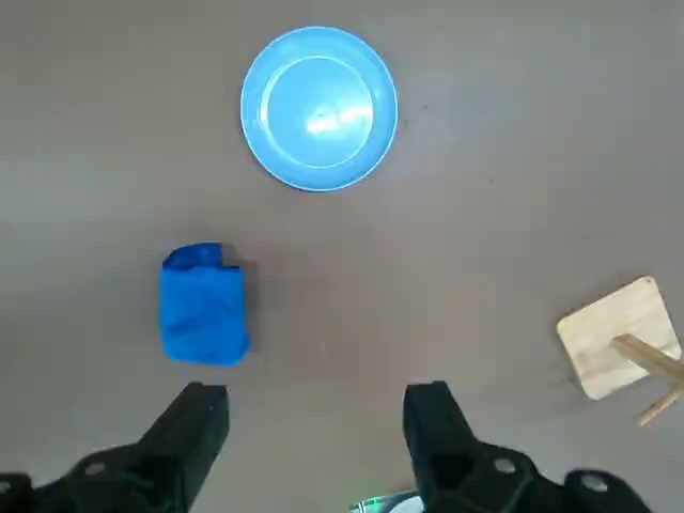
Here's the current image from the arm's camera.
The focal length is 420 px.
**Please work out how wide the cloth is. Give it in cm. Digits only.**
11.7

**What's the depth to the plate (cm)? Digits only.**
53.3

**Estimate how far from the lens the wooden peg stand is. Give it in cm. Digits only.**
61.9

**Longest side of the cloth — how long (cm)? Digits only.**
17.0

